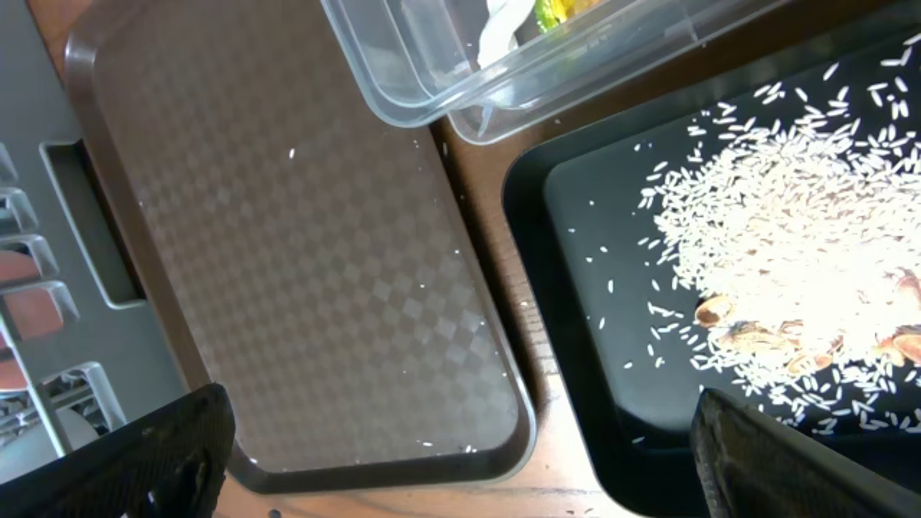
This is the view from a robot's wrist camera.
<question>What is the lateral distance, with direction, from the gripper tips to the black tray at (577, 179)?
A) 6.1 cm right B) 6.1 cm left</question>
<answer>A</answer>
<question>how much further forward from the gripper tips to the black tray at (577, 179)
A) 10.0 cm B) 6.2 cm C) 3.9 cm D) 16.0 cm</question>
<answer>D</answer>
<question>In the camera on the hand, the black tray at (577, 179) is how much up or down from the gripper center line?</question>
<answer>0.9 cm up.</answer>
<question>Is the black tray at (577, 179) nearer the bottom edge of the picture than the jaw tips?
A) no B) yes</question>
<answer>A</answer>
